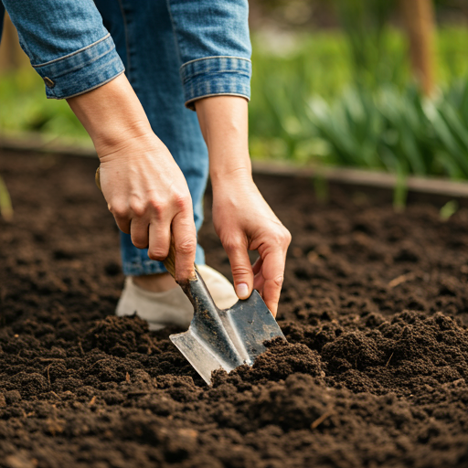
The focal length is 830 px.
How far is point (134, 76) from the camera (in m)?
0.90
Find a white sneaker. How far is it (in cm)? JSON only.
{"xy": [173, 301], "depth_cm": 91.3}
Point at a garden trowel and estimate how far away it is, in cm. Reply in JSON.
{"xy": [220, 326], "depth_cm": 78.6}
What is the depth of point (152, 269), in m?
0.92
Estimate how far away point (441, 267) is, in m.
1.06
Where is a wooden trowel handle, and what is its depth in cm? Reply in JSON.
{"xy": [172, 248], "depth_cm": 75.7}
